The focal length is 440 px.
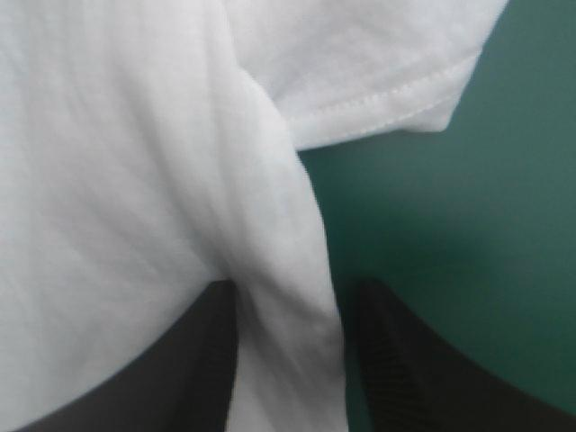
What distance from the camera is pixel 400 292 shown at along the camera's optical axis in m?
0.117

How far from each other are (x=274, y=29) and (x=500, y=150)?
6.1 cm

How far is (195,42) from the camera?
0.321 ft

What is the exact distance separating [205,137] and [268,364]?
64 millimetres

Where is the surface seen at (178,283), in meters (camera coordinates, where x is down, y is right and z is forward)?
(0.023, -0.028, 0.116)

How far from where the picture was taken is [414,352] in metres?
0.082

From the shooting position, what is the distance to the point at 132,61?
3.90 inches

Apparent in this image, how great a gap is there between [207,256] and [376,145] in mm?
51

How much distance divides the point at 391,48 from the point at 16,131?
0.090 meters

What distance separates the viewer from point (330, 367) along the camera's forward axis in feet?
0.384

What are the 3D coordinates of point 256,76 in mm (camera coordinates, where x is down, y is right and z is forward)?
(-27, -7, 100)

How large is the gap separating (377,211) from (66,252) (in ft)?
0.262

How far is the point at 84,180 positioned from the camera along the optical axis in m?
0.110

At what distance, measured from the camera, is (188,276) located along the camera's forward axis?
11.6 cm

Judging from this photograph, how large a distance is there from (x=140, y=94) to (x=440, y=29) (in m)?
0.068

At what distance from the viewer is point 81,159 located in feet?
0.356

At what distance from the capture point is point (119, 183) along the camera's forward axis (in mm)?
109

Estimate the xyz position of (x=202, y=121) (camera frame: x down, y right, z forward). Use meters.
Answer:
(-0.017, -0.019, 0.100)
